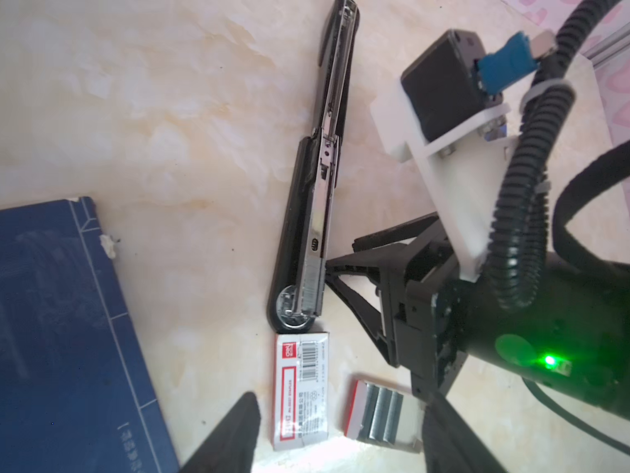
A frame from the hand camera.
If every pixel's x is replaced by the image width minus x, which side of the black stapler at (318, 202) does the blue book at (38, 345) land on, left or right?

right

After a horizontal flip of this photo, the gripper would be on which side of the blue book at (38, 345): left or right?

left

